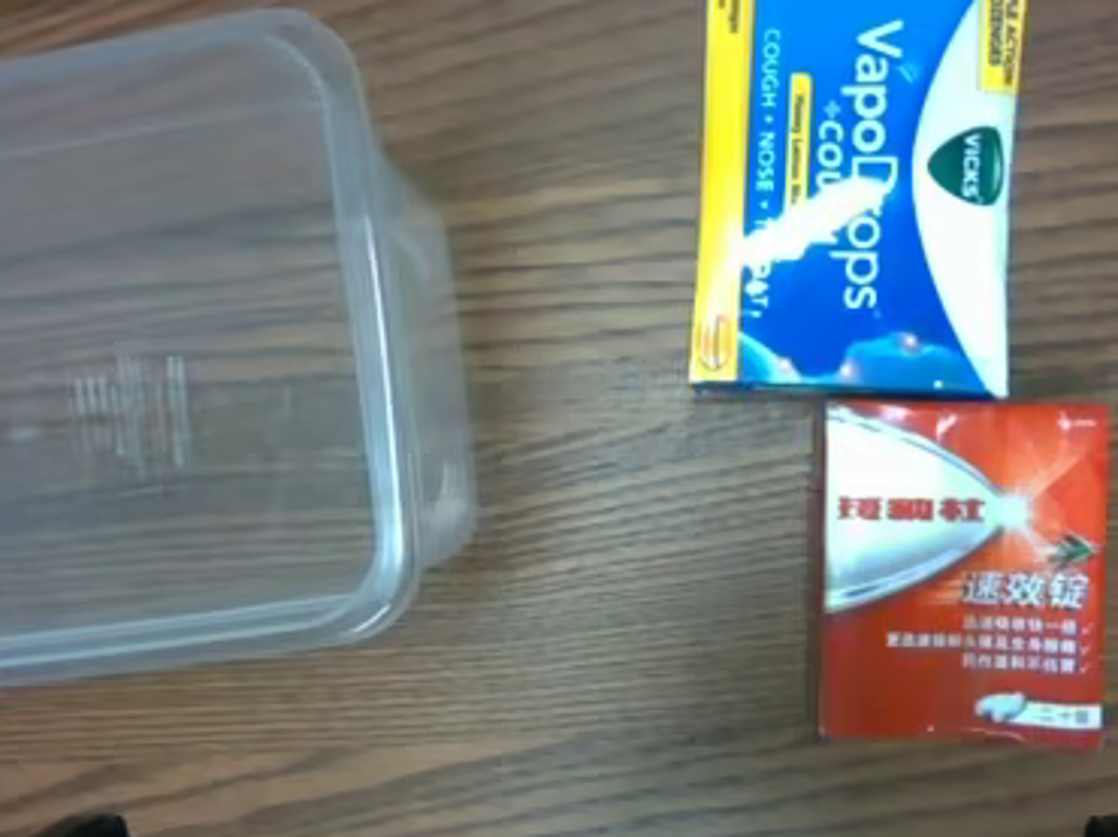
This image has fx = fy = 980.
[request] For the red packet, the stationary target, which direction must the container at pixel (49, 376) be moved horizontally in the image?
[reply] Right.
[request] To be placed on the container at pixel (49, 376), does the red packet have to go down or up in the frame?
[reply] Up.
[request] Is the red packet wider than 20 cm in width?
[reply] Nope.
